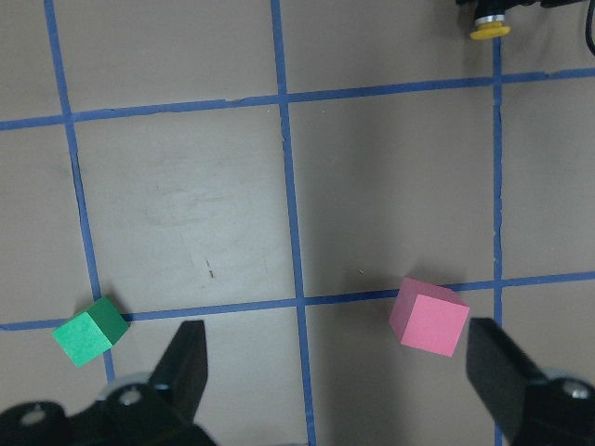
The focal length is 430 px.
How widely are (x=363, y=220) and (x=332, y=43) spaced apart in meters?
0.201

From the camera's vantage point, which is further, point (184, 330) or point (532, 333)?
point (532, 333)

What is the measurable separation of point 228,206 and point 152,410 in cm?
41.8

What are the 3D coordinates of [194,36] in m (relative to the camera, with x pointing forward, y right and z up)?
(0.472, -0.115, 0.206)

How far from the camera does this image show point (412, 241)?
1.667 ft

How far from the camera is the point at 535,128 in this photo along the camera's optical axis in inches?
19.22

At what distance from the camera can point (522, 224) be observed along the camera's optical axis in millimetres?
504

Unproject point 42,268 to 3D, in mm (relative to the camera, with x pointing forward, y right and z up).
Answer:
(511, -305, -52)

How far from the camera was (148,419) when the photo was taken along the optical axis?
0.090 m

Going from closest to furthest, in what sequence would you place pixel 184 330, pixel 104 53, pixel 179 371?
pixel 179 371
pixel 184 330
pixel 104 53

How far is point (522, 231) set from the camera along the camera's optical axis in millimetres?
505

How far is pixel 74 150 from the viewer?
490 mm

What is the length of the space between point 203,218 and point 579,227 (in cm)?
44.1

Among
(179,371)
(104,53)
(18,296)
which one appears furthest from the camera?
(18,296)

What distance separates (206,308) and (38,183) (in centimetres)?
24.1

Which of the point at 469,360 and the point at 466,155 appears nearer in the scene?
the point at 469,360

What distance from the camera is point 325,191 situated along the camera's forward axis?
0.499 meters

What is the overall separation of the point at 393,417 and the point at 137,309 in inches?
13.59

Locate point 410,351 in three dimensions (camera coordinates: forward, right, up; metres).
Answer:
(0.530, 0.136, -0.157)

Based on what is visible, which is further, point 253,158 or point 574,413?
point 253,158

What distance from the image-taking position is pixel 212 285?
0.517 m

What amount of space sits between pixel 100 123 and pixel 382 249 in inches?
13.90

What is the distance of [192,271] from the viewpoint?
514 mm
